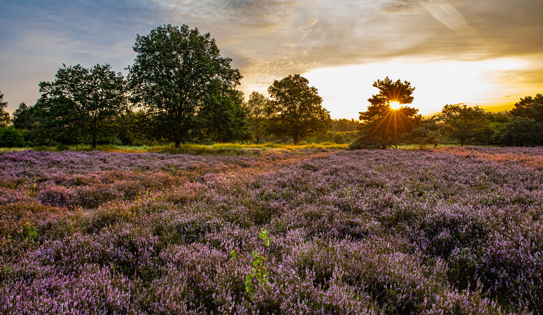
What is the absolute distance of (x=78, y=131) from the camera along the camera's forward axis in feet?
63.6

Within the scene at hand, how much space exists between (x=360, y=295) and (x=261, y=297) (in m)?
0.91

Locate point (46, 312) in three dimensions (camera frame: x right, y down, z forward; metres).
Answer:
(-1.77, 1.22, 1.71)

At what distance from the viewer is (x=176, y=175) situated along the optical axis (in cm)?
822

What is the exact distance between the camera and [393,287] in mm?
2258

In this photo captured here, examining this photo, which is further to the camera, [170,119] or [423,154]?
[170,119]

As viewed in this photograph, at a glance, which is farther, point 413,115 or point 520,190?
point 413,115

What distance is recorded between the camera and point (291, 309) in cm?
181

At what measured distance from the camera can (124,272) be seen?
102 inches

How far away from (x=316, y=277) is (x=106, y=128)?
990 inches

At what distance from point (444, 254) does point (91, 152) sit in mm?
17348

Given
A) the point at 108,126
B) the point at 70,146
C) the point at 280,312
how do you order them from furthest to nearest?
the point at 108,126 → the point at 70,146 → the point at 280,312

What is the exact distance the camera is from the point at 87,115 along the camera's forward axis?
2011cm

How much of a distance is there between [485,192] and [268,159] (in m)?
11.4

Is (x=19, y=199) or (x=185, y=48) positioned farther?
(x=185, y=48)

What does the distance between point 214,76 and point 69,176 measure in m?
19.1

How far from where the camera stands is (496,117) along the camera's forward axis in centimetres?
6081

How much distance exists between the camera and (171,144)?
25562 mm

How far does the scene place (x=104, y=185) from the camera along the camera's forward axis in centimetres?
625

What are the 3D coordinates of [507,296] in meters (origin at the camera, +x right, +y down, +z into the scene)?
(2.35, 1.38, 2.16)

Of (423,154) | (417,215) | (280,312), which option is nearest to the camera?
(280,312)

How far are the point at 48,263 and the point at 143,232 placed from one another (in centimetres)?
99

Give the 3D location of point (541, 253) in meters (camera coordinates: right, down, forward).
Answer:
(3.07, 1.09, 2.47)
